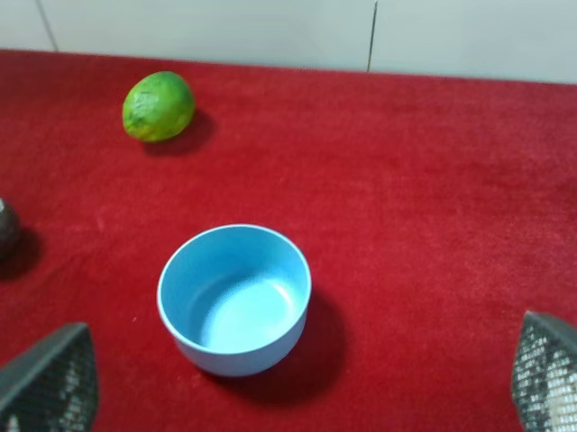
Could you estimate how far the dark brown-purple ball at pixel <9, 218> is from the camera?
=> 48.5 cm.
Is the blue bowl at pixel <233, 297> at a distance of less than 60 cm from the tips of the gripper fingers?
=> Yes.
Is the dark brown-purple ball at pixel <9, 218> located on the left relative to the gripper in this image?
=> Yes.
